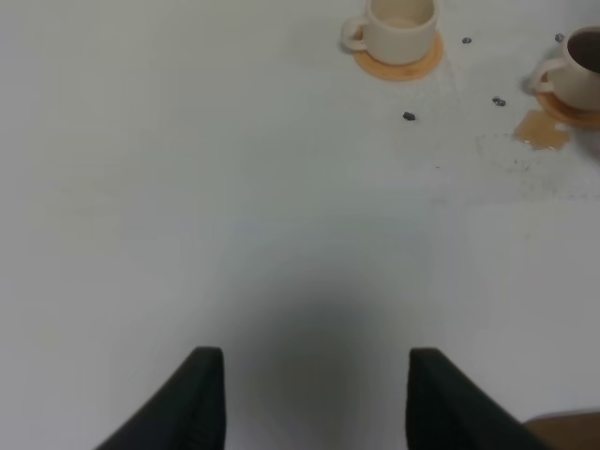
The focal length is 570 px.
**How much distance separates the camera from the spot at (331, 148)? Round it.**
Somewhere near 17 in.

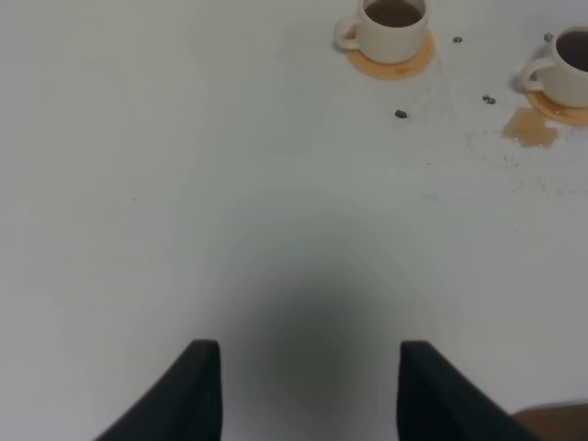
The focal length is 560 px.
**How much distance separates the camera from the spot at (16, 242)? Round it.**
Somewhere near 15 in.

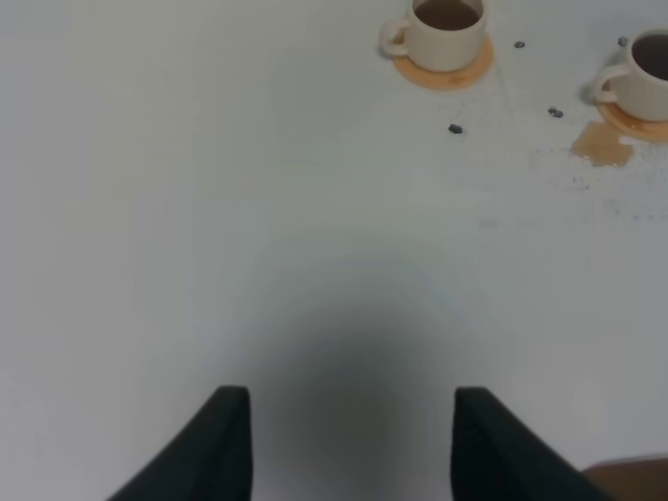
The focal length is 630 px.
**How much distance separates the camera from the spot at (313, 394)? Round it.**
Somewhere near 14 in.

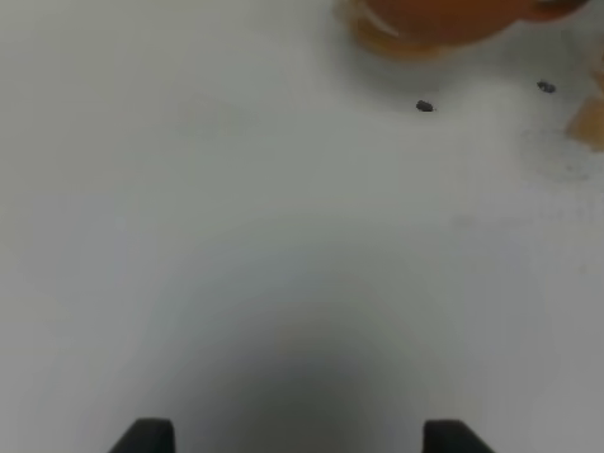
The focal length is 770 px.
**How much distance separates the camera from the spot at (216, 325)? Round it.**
Somewhere near 14 in.

